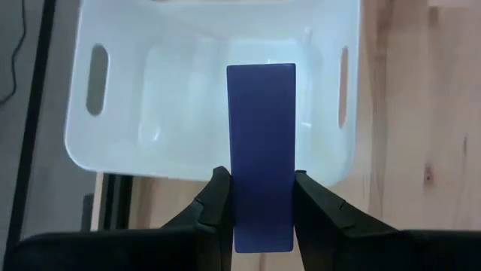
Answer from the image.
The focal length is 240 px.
**Question:** Suppose a fan blew on the white bin located at column 155, row 135 from the side that faces the centre of the picture. Which way would it get pushed, left or right?
**Answer:** left

**Question:** Nudging the white bin located at column 155, row 135 so it sits nearer the image's vertical centre line means moving it which way, right or left?
**Answer:** right

